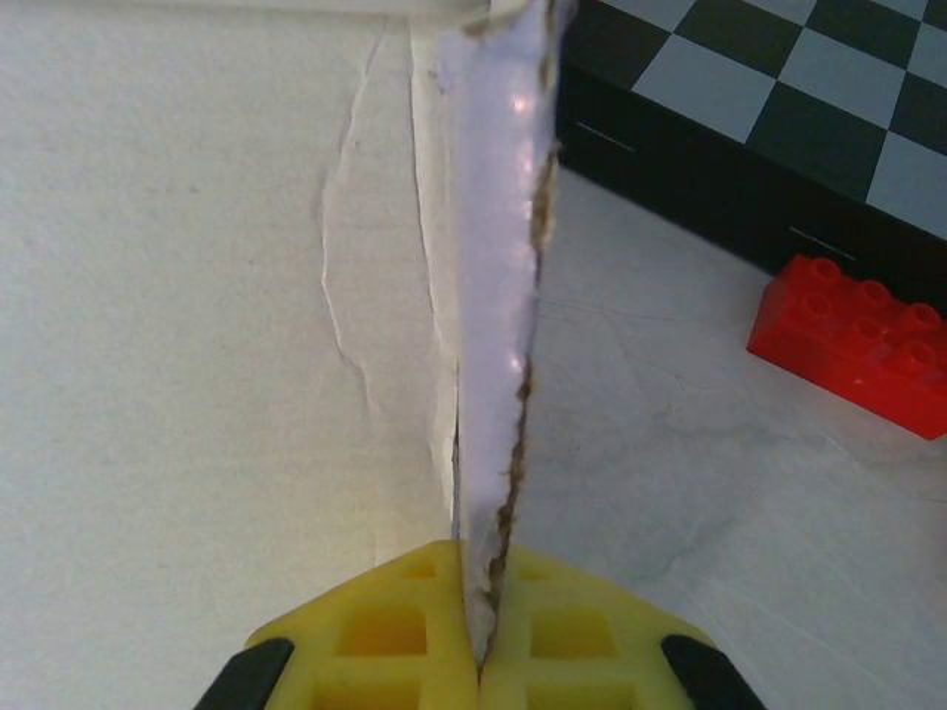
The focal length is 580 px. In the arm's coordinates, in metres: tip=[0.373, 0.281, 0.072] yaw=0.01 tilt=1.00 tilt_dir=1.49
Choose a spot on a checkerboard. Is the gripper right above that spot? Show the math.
Checkerboard: at (830, 88)
Going straight down, the gripper lands at: (475, 576)
Error right in the picture ≈ 0.130 m
Error up in the picture ≈ 0.165 m
Picture right, in the arm's axes = (cos(yaw), sin(yaw)) = (cos(0.01), sin(0.01)) = (1.000, 0.010)
Picture up, in the arm's axes = (-sin(yaw), cos(yaw)) = (-0.010, 1.000)
Move = error right · picture right + error up · picture up = 0.130 · (1.000, 0.010) + 0.165 · (-0.010, 1.000) = (0.128, 0.166) m
Goal = tip + move = (0.373, 0.281) + (0.128, 0.166) = (0.501, 0.447) m
Distance to move = √(0.128² + 0.166²) = 0.210 m
Lined up (within 0.02 m)? 0.210 ≥ 0.02, so no
